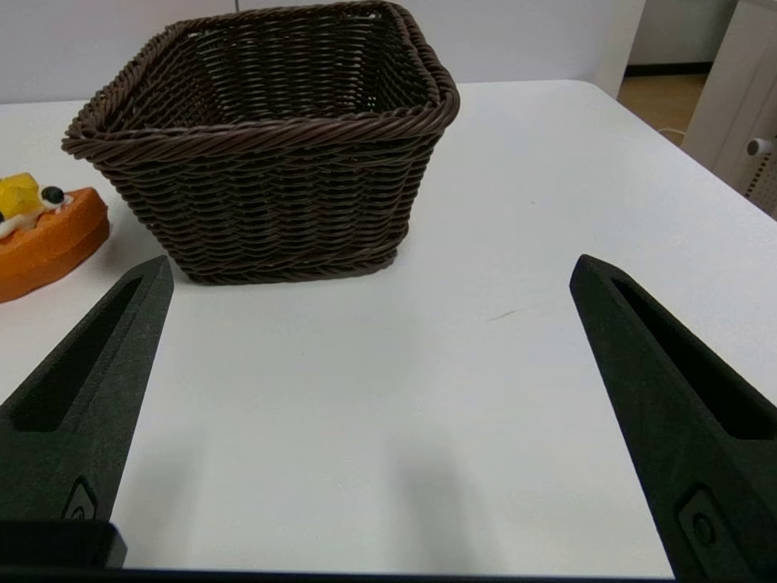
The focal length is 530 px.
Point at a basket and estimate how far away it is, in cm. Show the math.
Pixel: (261, 130)
Edges: (89, 160), (442, 131)
Size in the image = sqrt((442 - 89)**2 + (160 - 131)**2) = 354 px
Physical size ~ 16.6 cm
Distance from the camera = focal length * physical size / size in the image = 530 * 16.6 / 354 = 24.9 cm
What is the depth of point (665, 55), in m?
2.831
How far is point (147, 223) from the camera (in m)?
0.286
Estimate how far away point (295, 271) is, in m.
0.320
